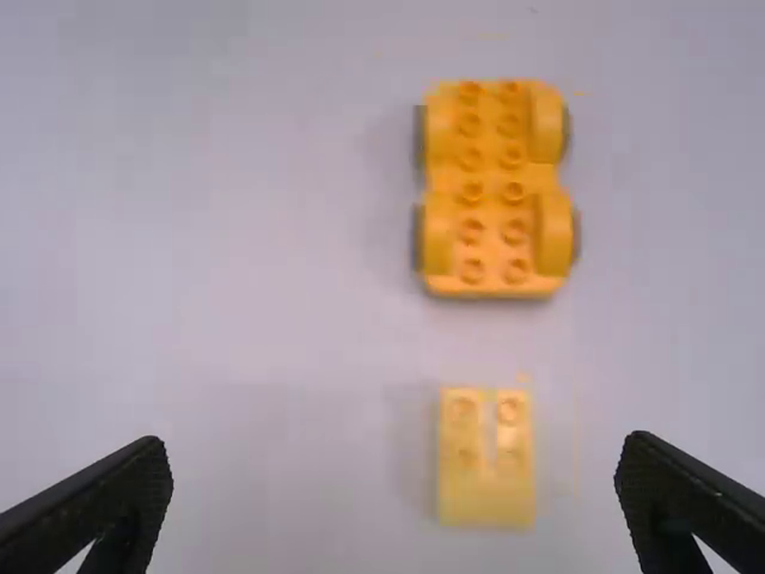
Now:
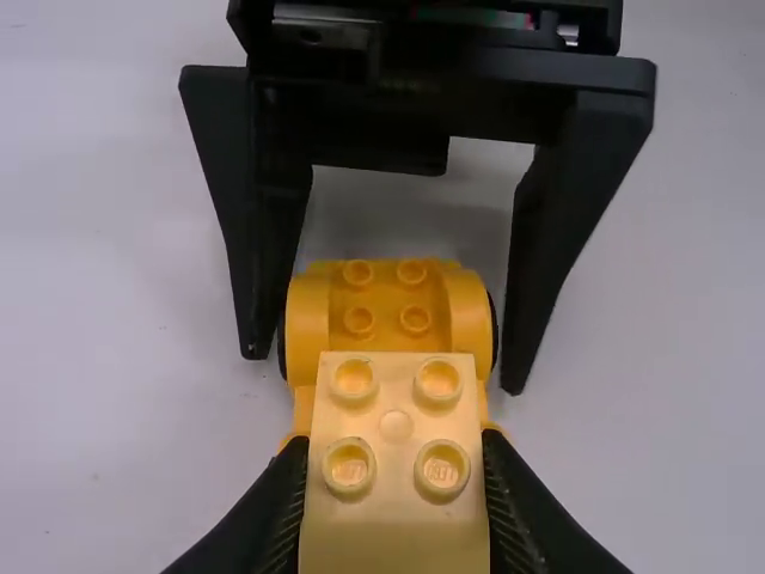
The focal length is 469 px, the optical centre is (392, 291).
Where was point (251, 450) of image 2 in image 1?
[390, 217]
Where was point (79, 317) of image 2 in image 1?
[260, 141]
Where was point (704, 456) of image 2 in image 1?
[709, 211]
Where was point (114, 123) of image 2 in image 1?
out of view
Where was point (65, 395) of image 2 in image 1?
[265, 191]
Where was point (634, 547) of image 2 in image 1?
[647, 266]
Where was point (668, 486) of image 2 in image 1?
[678, 230]
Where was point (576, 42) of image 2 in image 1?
out of view
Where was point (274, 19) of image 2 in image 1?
out of view
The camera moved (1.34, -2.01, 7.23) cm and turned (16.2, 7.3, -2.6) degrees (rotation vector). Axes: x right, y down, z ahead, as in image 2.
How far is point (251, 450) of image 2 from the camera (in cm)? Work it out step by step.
Match in image 1: (390, 217)
Lens distortion: small
Without the rotation = (390, 217) rotated by (-16.2, -7.3, 2.6) degrees = (330, 349)
Parallax in y = 349 - 450 = -101 px
Pixels from centre = 349 - 291 = 58 px
Depth = (focal length * move down - pixels from centre * move ahead) / parallax = (469 * (-2.01) - 58 * 7.23) / (-101) = (-942.69 - 419.34) / (-101) = -1362.03 / (-101) = 13.5 cm
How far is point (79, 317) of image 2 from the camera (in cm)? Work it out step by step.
Match in image 1: (260, 141)
Lens distortion: small
Without the rotation = (260, 141) rotated by (-16.2, -7.3, 2.6) degrees = (205, 268)
Parallax in x = 205 - 79 = 126 px
Pixels from centre = 205 - 392 = -187 px
Depth = (focal length * move right - pixels from centre * move ahead) / parallax = (469 * 1.34 - (-187) * 7.23) / 126 = (628.46 - (-1352.01)) / 126 = 1980.47 / 126 = 15.7 cm
